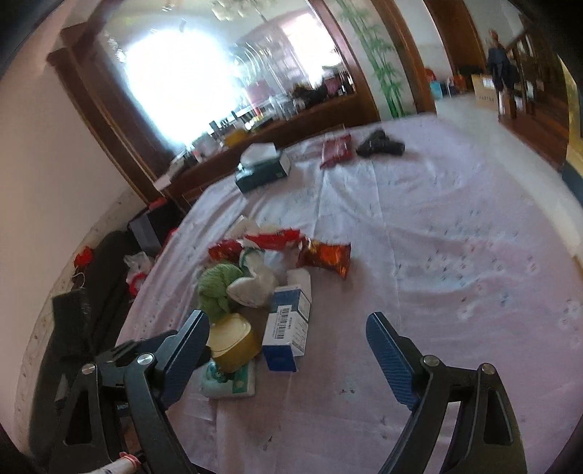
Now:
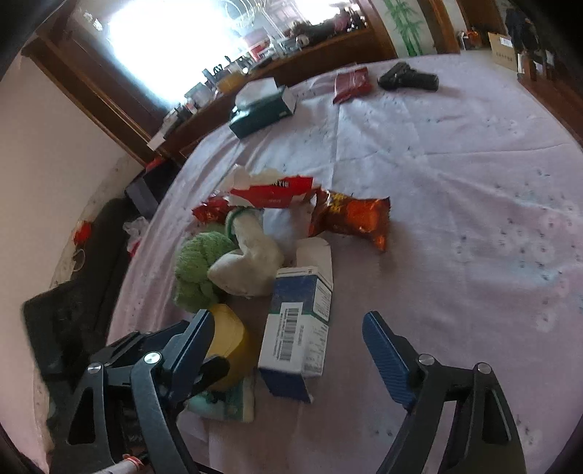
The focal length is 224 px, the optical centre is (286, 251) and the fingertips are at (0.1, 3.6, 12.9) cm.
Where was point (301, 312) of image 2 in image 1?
[290, 310]
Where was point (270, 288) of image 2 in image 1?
[270, 300]
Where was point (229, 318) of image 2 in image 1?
[241, 319]
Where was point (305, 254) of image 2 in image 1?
[293, 279]
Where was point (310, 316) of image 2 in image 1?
[296, 312]
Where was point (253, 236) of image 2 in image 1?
[259, 267]
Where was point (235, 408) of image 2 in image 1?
[242, 382]
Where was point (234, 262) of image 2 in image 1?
[247, 282]
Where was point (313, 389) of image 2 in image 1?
[298, 364]
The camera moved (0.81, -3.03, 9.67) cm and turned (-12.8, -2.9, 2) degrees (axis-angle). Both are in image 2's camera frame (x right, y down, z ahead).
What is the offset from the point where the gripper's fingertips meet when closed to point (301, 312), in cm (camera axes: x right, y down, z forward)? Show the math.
Same point in image 1: (290, 310)
Lens distortion: small
Without the rotation = (290, 310) rotated by (12.8, 2.9, -2) degrees = (302, 258)
Shift in y = 258 − 312 = -54 px
Pixels from centre = 258 − 251 = 7 px
Depth = (focal length × move down − pixels from centre × move ahead) / shift = (224 × (-3.03) − 7 × 9.67) / (-54) = (-678.72 − 67.69) / (-54) = -746.41 / (-54) = 13.8 cm
Right of the camera = (x − centre x) × depth / focal length = (301 − 286) × 13.8 / 224 = 0.9 cm
Down from the camera = (y − centre y) × depth / focal length = (312 − 251) × 13.8 / 224 = 3.8 cm
Offset = (right, down, depth) − fingertips = (0.9, 3.8, 13.8) − (0.1, 3.6, 12.9) = (0.8, 0.2, 0.9) cm
Is that point where the fingertips would close? maybe
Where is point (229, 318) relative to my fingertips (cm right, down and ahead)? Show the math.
Same point in image 1: (241, 319)
Lens distortion: small
Without the rotation = (241, 319) rotated by (12.8, 2.9, -2) degrees = (256, 268)
Shift in y = 268 − 318 = -50 px
Pixels from centre = 268 − 251 = 17 px
Depth = (focal length × move down − pixels from centre × move ahead) / shift = (224 × (-3.03) − 17 × 9.67) / (-50) = (-678.72 − 164.39) / (-50) = -843.11 / (-50) = 16.9 cm
Right of the camera ≈ -4.6 cm
Down from the camera ≈ 5.4 cm
Offset = (right, down, depth) − fingertips = (-4.6, 5.4, 16.9) − (0.1, 3.6, 12.9) = (-4.7, 1.8, 4.0) cm
Is that point where the fingertips would close? no
